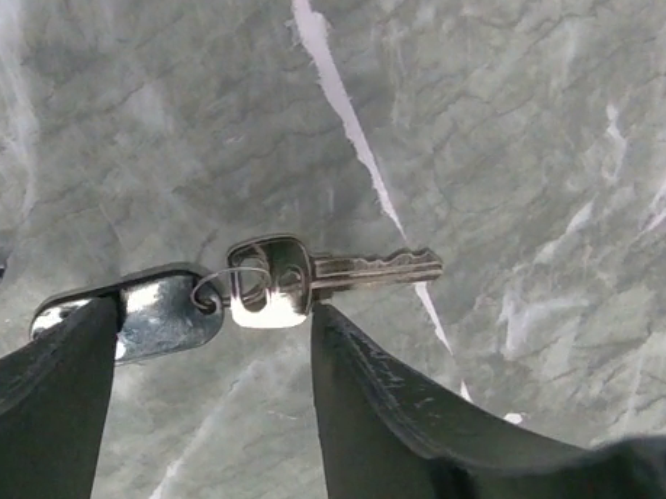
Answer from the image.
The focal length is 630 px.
Along the viewing direction, how far away is the keys at pixel (270, 282)?
Answer:
~15.1 cm.
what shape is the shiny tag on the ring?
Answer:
it's a long, flat shape with rounded ends.
I'm wondering how far the keys at pixel (270, 282) is from the table at pixel (568, 105).
Answer:
~7.8 cm.
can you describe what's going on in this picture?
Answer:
a metal key joined to a shiny tag by a thin ring is lying on a grey, marble-patterned surface with pale veins. two dark gripper fingers reach in from the bottom of the view, close to the key and tag.
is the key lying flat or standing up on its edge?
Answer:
it's lying flat on the surface.
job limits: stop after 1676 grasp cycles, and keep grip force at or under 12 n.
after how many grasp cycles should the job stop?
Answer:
1676 grasp cycles
